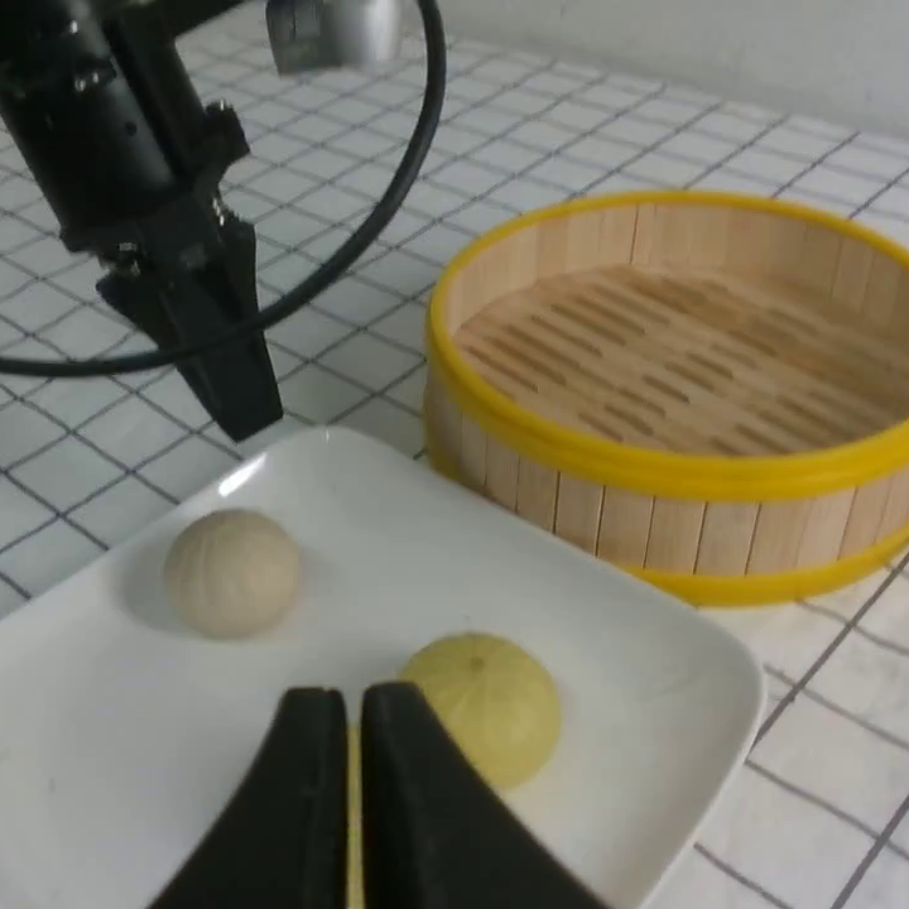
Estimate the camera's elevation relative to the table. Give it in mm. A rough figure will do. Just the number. 332
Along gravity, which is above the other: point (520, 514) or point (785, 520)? point (785, 520)
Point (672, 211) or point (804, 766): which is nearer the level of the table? point (804, 766)
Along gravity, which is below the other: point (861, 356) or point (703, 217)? point (861, 356)
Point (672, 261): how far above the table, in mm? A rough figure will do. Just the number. 37
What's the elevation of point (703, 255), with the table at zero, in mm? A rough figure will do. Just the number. 40
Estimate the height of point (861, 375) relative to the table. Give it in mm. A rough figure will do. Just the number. 29
